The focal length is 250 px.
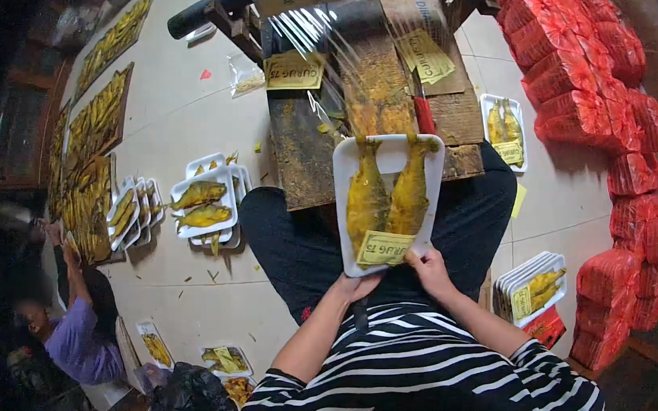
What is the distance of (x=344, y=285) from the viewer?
1.287 feet

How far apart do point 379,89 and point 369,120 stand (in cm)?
5.2

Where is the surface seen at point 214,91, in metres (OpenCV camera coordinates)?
(-0.364, -0.357, 0.650)

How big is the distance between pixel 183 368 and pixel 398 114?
107.4 cm

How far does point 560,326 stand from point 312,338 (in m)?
0.922

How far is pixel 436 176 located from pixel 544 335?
78.1 centimetres

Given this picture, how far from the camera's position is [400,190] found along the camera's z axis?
32.1 cm

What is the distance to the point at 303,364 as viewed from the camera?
33.5cm

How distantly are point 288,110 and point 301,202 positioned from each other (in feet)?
0.526

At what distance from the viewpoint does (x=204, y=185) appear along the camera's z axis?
55.4 centimetres

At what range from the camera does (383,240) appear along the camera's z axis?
1.162 feet

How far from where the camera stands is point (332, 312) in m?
0.382

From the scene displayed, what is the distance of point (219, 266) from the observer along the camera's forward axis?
652 mm

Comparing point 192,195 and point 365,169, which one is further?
point 192,195

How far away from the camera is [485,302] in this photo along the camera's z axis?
1.838ft

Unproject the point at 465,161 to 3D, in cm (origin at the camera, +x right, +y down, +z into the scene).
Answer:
(23.0, -7.9, 36.7)

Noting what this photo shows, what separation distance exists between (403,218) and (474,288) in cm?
29.5

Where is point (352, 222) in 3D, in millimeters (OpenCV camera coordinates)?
(33, 23, 339)

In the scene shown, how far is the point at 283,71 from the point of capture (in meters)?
0.368
